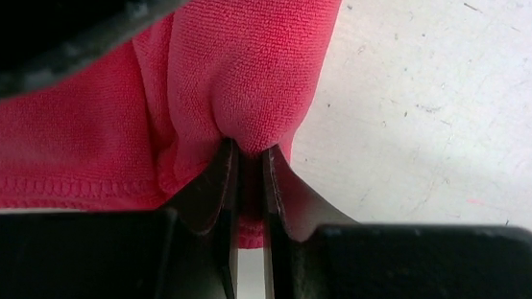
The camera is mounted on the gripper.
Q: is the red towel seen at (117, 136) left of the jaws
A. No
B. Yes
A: B
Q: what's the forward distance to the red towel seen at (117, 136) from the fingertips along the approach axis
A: 8 millimetres
